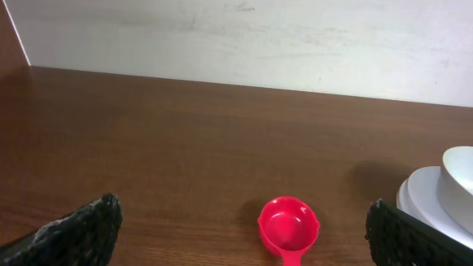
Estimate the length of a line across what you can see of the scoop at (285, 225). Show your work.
Real span ≈ 6.1 cm
Endpoints: (265, 205), (308, 248)
Span in the image = sqrt((308 - 265)^2 + (248 - 205)^2) = 61 px
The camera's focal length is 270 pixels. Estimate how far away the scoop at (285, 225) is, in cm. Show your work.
Distance = focal length * real span / span in the image = 270 * 6.1 / 61 = 27.0 cm
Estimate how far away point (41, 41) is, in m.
0.610
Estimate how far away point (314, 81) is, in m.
0.623
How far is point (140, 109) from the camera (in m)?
0.492
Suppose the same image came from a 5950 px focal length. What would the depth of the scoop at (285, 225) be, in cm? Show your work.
Distance = focal length * real span / span in the image = 5950 * 6.1 / 61 = 595.0 cm
